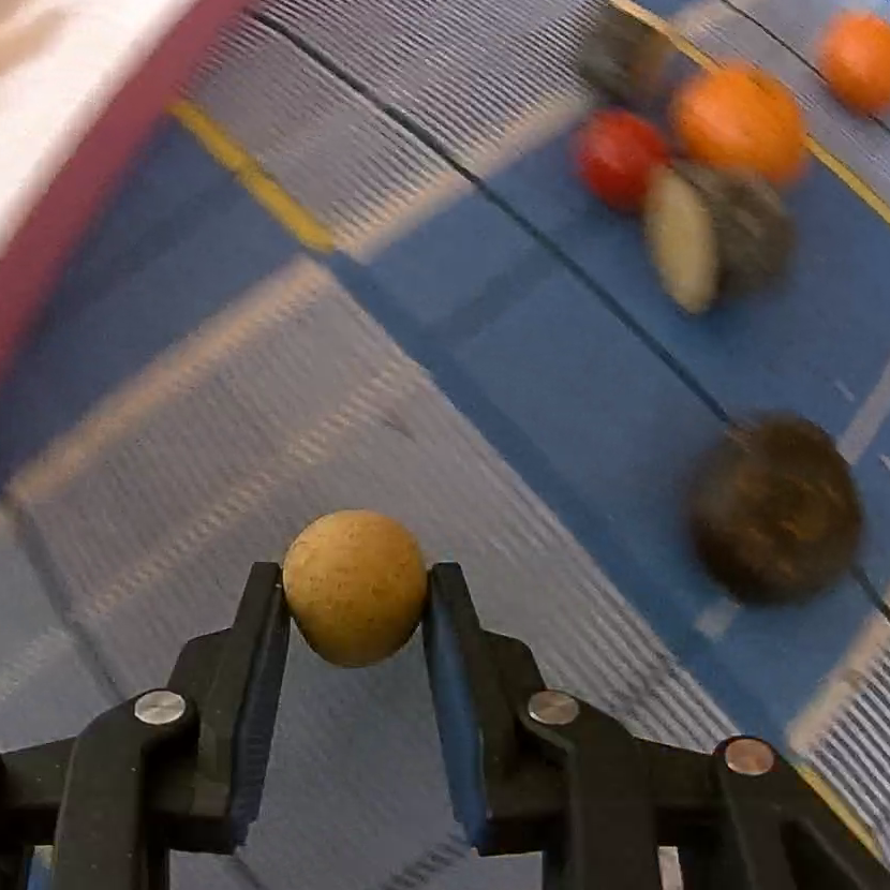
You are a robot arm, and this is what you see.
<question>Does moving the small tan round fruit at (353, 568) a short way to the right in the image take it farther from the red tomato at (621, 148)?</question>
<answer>No</answer>
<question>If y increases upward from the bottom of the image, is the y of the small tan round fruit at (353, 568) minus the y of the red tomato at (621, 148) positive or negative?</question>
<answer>Negative</answer>
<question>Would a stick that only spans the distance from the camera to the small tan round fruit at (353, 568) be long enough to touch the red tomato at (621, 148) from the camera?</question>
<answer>No</answer>
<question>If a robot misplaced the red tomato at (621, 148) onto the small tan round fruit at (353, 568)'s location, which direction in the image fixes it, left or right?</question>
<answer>Right</answer>
